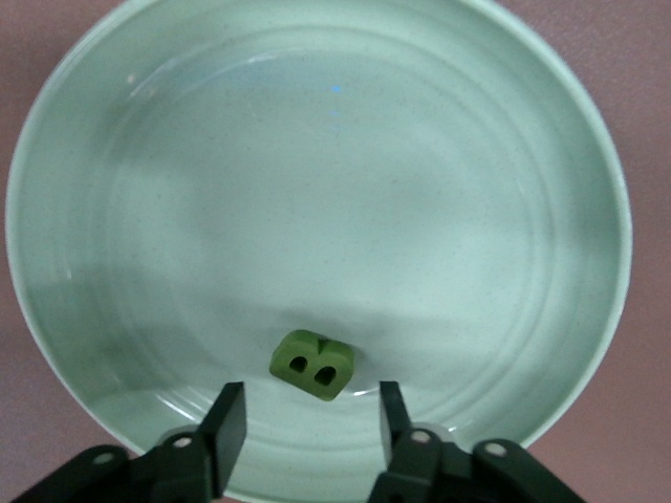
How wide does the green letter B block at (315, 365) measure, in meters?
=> It's about 0.021 m across.
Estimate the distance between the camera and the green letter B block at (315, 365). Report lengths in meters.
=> About 0.157 m.
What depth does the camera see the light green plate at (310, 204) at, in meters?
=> 0.142 m.
